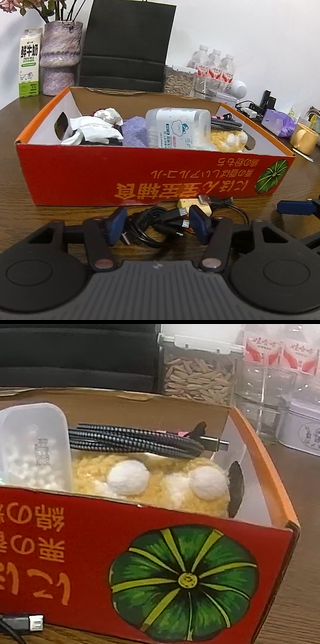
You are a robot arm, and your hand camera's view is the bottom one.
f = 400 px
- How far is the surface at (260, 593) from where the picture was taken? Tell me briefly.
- The distance from the camera to the surface at (260, 593) is 16 cm.
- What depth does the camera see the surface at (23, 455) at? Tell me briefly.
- The distance from the camera to the surface at (23, 455) is 22 cm.
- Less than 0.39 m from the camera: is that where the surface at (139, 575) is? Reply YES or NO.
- YES.
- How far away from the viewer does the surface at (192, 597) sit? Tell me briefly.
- In camera coordinates, the surface at (192, 597) has a depth of 16 cm.
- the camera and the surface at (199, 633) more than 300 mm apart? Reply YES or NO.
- NO.
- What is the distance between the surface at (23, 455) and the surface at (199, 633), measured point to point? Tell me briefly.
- The straight-line distance between the surface at (23, 455) and the surface at (199, 633) is 13 cm.
